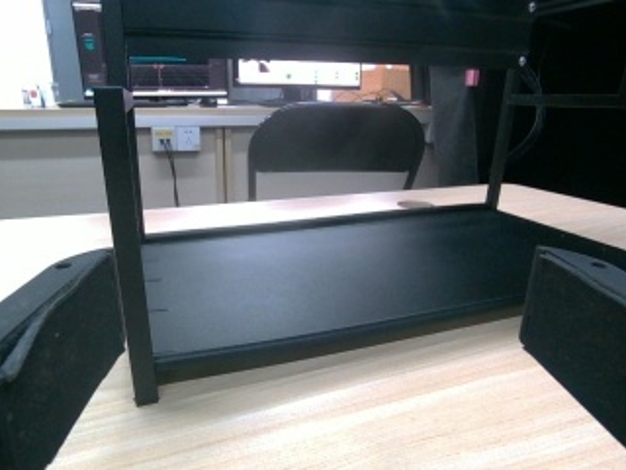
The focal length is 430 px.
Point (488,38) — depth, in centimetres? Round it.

~40 centimetres

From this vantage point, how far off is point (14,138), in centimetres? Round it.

~130 centimetres

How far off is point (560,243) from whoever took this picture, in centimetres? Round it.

~40 centimetres

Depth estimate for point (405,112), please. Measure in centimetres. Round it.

~108 centimetres

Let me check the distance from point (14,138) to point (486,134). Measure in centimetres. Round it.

~163 centimetres

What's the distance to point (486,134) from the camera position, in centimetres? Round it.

~160 centimetres

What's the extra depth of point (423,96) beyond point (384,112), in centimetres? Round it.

~95 centimetres

